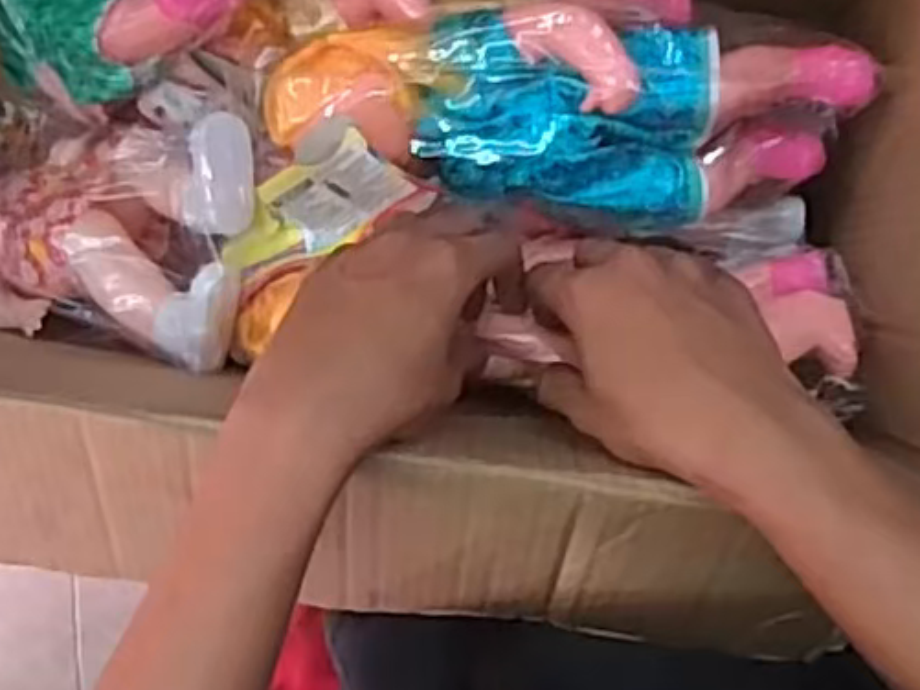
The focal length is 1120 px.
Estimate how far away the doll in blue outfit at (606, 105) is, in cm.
62.2
